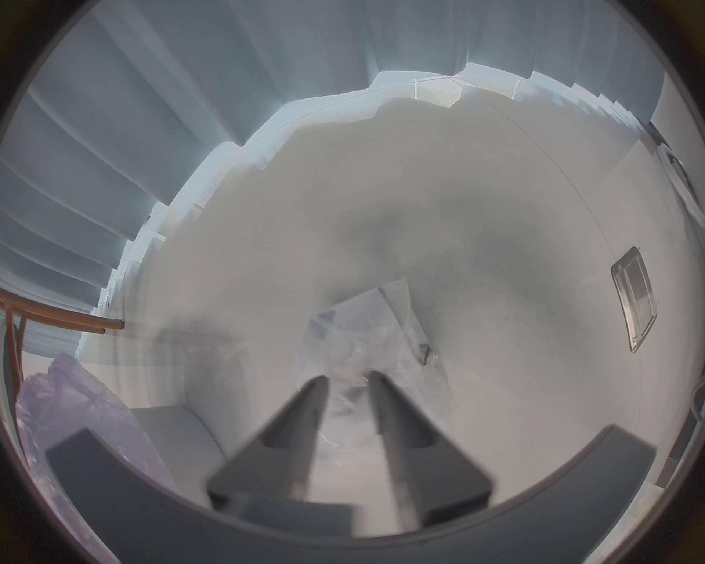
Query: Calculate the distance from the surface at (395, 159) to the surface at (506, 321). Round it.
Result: approx. 22cm
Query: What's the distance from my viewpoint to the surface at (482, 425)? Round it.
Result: approx. 12cm
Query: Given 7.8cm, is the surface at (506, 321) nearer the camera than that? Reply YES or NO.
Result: NO
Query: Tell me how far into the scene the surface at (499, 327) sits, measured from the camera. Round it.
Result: approx. 14cm
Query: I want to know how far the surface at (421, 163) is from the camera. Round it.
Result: approx. 21cm
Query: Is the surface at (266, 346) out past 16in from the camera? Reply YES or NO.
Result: NO
